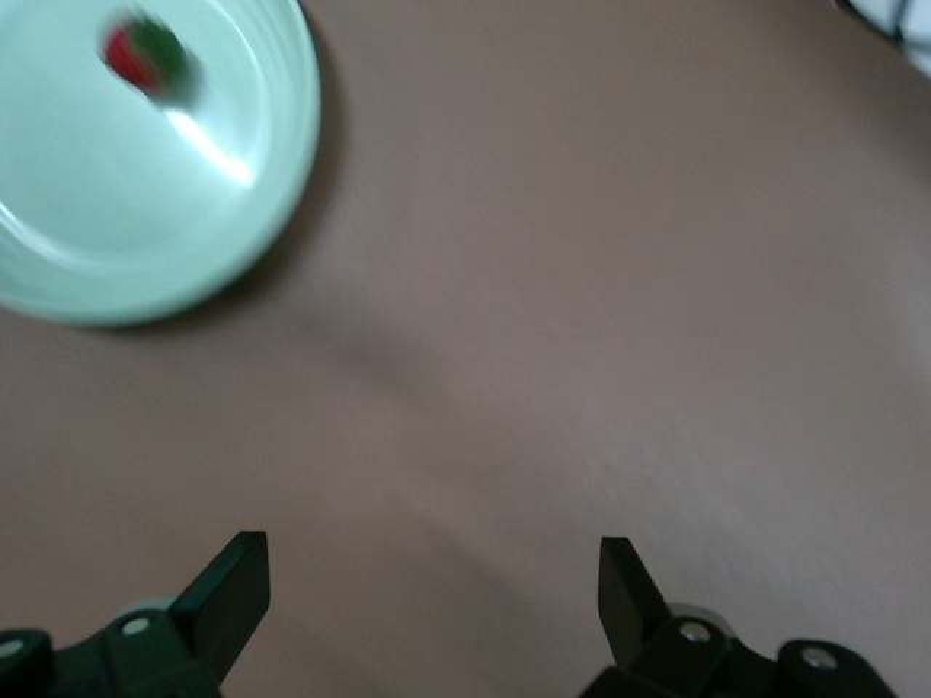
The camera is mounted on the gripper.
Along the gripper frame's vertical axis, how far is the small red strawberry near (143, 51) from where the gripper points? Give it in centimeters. 18.5 cm up
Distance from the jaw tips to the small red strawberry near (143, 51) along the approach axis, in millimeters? 92 mm
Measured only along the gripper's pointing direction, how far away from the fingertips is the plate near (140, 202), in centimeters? 10.8 cm
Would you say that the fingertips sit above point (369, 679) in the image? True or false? True
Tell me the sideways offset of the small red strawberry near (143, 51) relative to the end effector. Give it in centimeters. 13.0 cm to the left
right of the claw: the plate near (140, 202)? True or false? False
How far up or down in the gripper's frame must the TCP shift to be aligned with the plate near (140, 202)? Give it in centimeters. 12.4 cm up
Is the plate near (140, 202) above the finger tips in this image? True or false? True
